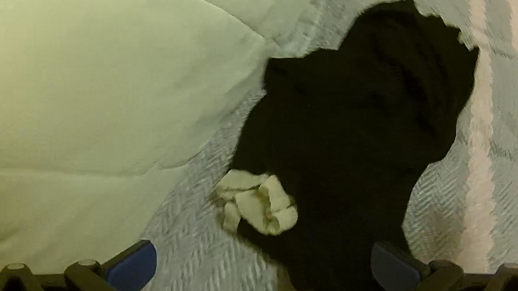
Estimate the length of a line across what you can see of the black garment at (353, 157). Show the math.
Physical span: about 19.0 cm
Opposite edges: (249, 114), (416, 184)
Apparent span = sqrt((416 - 249)^2 + (184 - 114)^2) = 181 px
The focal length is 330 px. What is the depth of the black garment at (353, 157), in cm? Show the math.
Depth = focal length * physical span / apparent span = 330 * 19.0 / 181 = 34.6 cm
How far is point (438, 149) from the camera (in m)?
0.328
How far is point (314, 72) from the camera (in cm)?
36.6
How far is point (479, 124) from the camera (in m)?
0.348
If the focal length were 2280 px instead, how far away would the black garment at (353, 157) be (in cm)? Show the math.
Depth = focal length * physical span / apparent span = 2280 * 19.0 / 181 = 239.3 cm
